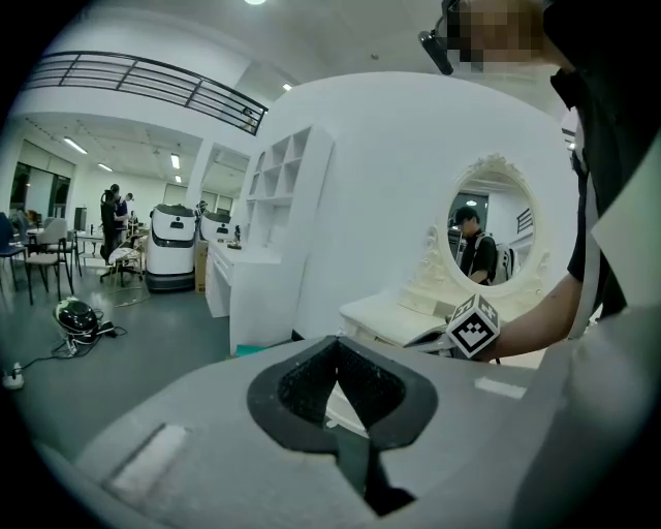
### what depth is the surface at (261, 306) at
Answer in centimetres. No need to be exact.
108

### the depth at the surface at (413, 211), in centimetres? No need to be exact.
80

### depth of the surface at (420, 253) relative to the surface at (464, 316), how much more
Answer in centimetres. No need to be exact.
57

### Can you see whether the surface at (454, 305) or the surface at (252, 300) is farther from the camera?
surface at (252, 300)

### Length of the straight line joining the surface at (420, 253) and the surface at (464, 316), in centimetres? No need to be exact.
64

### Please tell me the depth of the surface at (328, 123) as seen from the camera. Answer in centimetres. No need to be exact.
128

